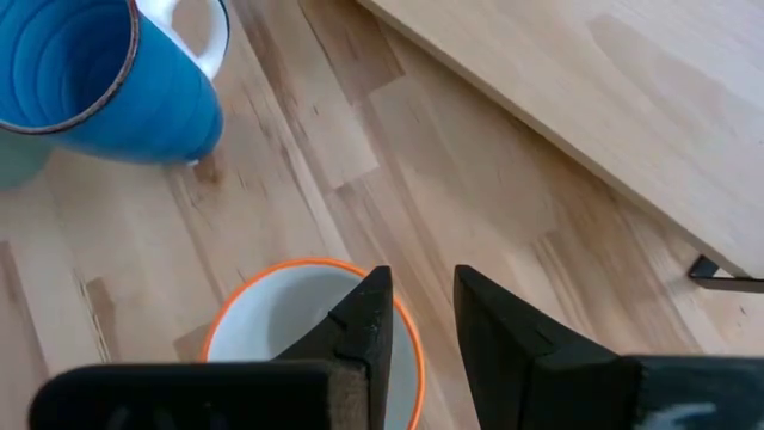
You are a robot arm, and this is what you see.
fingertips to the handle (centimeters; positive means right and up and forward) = [-12.0, 6.7, 16.5]
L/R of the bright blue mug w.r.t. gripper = left
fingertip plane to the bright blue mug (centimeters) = 14.3
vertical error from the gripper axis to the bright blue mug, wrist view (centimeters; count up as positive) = 7.2
